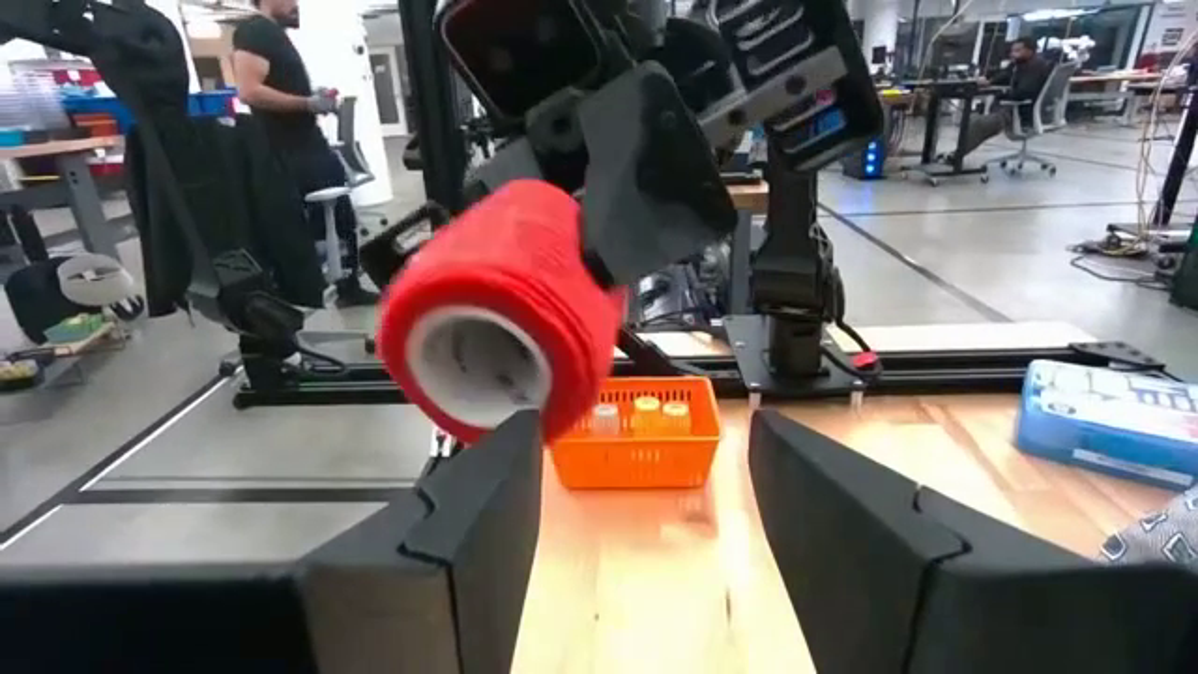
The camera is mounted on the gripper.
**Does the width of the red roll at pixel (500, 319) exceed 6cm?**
no

